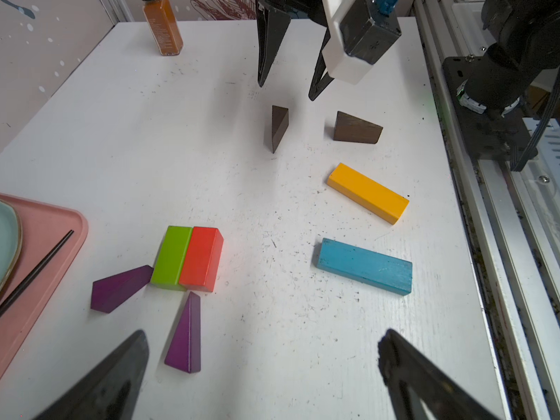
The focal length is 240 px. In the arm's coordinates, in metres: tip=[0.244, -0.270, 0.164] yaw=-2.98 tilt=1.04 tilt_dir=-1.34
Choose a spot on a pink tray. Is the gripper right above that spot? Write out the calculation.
Pink tray: at (48, 221)
Going straight down, the gripper lands at: (283, 354)
Gap right in the image ≈ -0.312 m
Gap up in the image ≈ 0.149 m
Image right, in the arm's axes = (cos(yaw), sin(yaw)) = (cos(-2.98), sin(-2.98)) = (-0.987, -0.161)
Image up, in the arm's axes = (-sin(yaw), cos(yaw)) = (0.161, -0.987)
Move = gap right × image right + gap up × image up = -0.312 × (-0.987, -0.161) + 0.149 × (0.161, -0.987) = (0.332, -0.097) m
Goal = tip + move = (0.244, -0.270) + (0.332, -0.097) = (0.576, -0.367) m
Length of the move = √(0.332² + (-0.097)²) = 0.346 m
Lined up (within 0.02 m)? 0.346 ≥ 0.02, so no
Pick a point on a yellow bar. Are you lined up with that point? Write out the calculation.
Yellow bar: at (365, 191)
Going straight down, the gripper lands at: (283, 354)
Gap right in the image ≈ 0.107 m
Gap up in the image ≈ 0.156 m
Image right, in the arm's axes = (cos(yaw), sin(yaw)) = (cos(-2.98), sin(-2.98)) = (-0.987, -0.161)
Image up, in the arm's axes = (-sin(yaw), cos(yaw)) = (0.161, -0.987)
Move = gap right × image right + gap up × image up = 0.107 × (-0.987, -0.161) + 0.156 × (0.161, -0.987) = (-0.080, -0.171) m
Goal = tip + move = (0.244, -0.270) + (-0.080, -0.171) = (0.164, -0.441) m
Length of the move = √((-0.080)² + (-0.171)²) = 0.189 m
Lined up (within 0.02 m)? 0.189 ≥ 0.02, so no
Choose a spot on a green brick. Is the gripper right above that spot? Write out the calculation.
Green brick: at (179, 233)
Going straight down, the gripper lands at: (283, 354)
Gap right in the image ≈ -0.108 m
Gap up in the image ≈ 0.108 m
Image right, in the arm's axes = (cos(yaw), sin(yaw)) = (cos(-2.98), sin(-2.98)) = (-0.987, -0.161)
Image up, in the arm's axes = (-sin(yaw), cos(yaw)) = (0.161, -0.987)
Move = gap right × image right + gap up × image up = -0.108 × (-0.987, -0.161) + 0.108 × (0.161, -0.987) = (0.124, -0.089) m
Goal = tip + move = (0.244, -0.270) + (0.124, -0.089) = (0.368, -0.359) m
Length of the move = √(0.124² + (-0.089)²) = 0.153 m
Lined up (within 0.02 m)? 0.153 ≥ 0.02, so no
